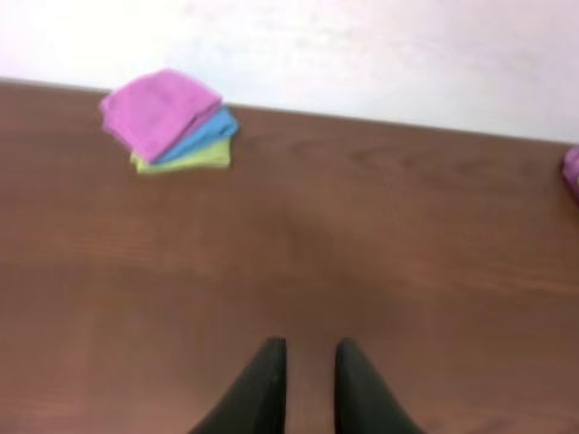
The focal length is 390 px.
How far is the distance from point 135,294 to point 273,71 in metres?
0.456

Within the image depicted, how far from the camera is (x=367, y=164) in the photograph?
2.270 feet

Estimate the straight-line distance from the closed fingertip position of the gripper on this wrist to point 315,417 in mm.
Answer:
412

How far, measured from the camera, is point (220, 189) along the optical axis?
63.0 centimetres

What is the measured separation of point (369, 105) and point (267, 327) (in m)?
0.486

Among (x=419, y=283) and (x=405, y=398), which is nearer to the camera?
(x=405, y=398)

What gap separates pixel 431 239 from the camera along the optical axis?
0.613 meters

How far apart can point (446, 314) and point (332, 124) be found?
1.308 feet

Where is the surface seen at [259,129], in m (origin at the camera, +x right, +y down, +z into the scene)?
(-0.053, -0.159, 0.716)

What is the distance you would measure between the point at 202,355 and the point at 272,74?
1.654ft

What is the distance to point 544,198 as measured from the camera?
27.05 inches

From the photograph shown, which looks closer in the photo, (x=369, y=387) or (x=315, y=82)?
(x=369, y=387)

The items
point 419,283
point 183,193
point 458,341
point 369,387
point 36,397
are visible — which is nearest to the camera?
point 369,387

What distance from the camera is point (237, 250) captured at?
0.571m

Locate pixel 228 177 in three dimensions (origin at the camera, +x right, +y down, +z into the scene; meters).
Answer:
(-0.098, -0.064, 0.646)

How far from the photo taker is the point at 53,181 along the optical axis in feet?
2.000

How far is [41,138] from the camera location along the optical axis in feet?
2.158

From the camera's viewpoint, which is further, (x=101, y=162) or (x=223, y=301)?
(x=101, y=162)

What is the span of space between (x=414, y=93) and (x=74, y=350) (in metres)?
0.693

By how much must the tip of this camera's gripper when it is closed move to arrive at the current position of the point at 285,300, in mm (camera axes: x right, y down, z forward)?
(-9, 80, 438)

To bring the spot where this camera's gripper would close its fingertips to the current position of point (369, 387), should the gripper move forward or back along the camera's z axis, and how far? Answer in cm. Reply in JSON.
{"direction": "back", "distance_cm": 2.8}

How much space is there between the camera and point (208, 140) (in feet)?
2.094

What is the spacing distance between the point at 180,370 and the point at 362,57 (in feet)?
1.912

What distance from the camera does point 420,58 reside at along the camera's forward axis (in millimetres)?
691

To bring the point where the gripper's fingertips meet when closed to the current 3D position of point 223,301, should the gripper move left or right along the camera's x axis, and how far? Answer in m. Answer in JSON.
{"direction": "left", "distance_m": 0.090}

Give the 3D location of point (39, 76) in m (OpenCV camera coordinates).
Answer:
(-0.467, -0.263, 0.750)

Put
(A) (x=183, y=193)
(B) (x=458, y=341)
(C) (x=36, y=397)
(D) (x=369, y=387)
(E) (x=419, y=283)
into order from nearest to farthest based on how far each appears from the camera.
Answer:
1. (D) (x=369, y=387)
2. (C) (x=36, y=397)
3. (B) (x=458, y=341)
4. (E) (x=419, y=283)
5. (A) (x=183, y=193)
